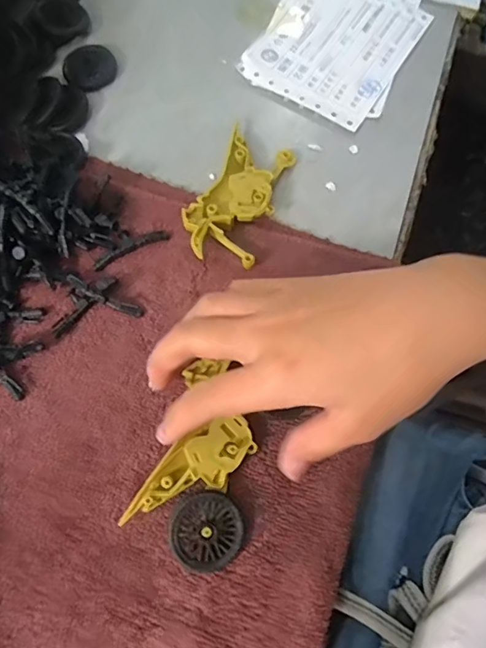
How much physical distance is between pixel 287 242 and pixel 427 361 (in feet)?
0.429

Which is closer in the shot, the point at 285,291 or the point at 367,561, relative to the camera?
the point at 285,291

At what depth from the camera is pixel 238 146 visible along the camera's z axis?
0.310 meters

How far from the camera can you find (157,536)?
0.241 meters

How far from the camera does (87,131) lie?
32.6cm

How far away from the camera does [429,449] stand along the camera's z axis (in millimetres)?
421

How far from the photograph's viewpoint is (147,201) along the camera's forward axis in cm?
30.4

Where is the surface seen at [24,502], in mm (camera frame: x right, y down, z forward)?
(-115, 94, 246)

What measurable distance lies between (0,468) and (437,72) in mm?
388

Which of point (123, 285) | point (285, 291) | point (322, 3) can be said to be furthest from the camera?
point (322, 3)

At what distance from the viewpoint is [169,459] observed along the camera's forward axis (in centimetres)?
24.2

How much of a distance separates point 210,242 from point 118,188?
0.073 metres

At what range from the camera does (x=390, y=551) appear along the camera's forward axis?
1.239 feet

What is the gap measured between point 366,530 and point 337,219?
26.1 centimetres

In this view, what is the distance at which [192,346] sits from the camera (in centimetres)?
21.7

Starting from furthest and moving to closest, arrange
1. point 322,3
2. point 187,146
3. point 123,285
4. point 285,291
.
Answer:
point 322,3, point 187,146, point 123,285, point 285,291

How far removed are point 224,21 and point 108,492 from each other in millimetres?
345

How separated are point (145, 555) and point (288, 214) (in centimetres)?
21.5

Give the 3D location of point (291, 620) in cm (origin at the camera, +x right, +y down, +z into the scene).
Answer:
(2.4, 14.4, 22.7)

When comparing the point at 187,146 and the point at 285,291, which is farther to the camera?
the point at 187,146

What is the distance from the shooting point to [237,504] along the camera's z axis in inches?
9.62

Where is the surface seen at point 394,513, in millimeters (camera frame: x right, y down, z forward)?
(128, 161, 395)

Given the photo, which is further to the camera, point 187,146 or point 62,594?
point 187,146
